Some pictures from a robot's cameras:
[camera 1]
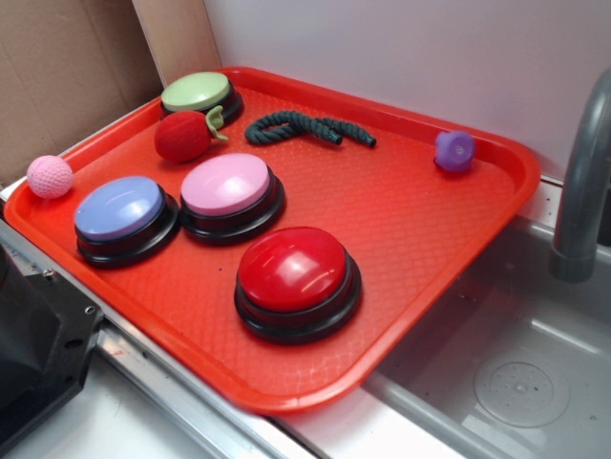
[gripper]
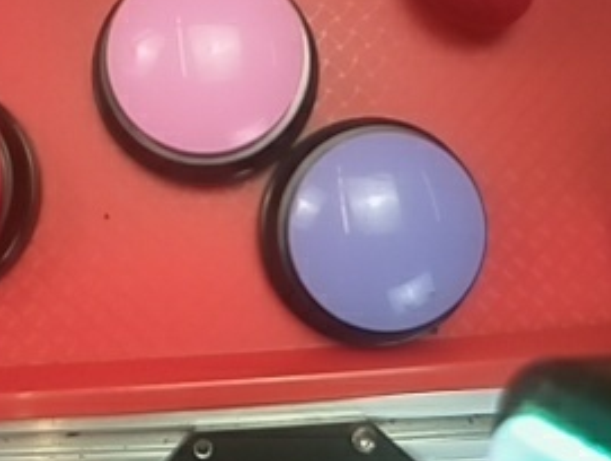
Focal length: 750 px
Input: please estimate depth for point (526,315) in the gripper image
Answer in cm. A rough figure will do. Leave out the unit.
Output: 30
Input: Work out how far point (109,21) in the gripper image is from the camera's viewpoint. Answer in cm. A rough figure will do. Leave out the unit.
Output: 26
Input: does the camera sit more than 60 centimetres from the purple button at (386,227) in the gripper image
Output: no
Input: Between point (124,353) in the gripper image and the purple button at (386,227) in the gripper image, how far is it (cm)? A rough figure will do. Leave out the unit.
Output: 11
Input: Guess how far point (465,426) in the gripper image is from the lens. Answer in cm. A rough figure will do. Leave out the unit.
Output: 30
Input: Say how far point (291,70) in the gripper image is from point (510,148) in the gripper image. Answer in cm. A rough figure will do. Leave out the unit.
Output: 10
